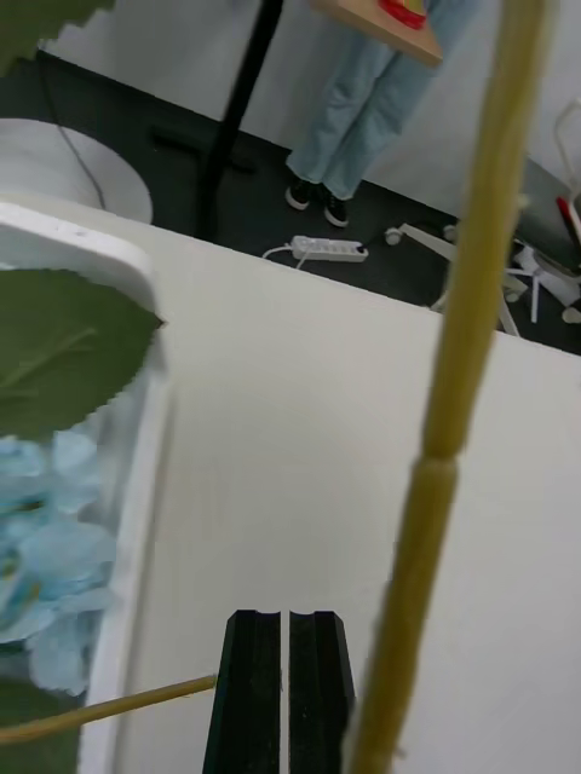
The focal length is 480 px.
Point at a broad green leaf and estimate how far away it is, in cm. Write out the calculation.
Position in the image: (59, 350)
Endpoints: (81, 276), (81, 422)
Apparent size = 422 - 276 = 146 px
True size ≈ 6.8 cm
Distance = focal length · true size / apparent size = 480 · 6.8 / 146 = 22.4 cm
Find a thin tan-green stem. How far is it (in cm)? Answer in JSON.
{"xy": [104, 710], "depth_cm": 20.2}
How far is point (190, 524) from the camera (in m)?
0.307
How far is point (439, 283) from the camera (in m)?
1.964
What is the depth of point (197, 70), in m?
1.655
